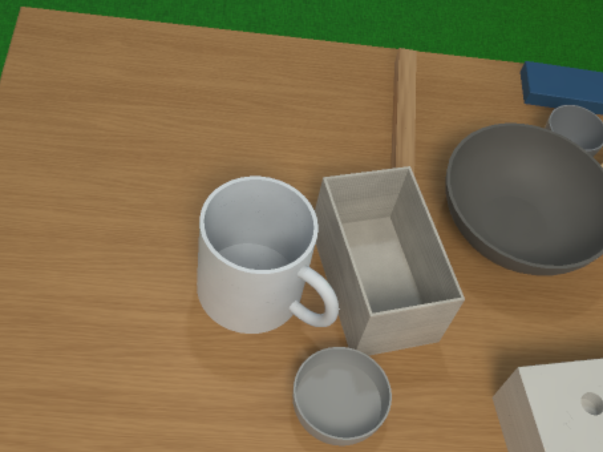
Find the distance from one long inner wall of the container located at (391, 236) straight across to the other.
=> Approx. 2.7 inches
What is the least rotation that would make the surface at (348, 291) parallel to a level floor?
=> Approx. 90°
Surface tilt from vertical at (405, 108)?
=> Approx. 90°
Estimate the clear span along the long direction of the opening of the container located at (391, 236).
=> Approx. 4.7 inches
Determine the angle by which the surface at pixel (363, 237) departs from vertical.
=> Approx. 90°
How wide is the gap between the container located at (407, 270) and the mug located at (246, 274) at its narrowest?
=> Approx. 0.6 inches
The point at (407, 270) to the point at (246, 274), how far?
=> Approx. 6.8 inches
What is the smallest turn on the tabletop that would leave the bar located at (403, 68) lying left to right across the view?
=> Approx. 85°
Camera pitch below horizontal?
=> Approx. 54°
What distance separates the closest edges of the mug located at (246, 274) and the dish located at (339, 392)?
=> Approx. 0.6 inches
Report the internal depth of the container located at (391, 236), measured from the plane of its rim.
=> Approx. 2.6 inches
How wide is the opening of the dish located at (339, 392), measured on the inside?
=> Approx. 2.7 inches
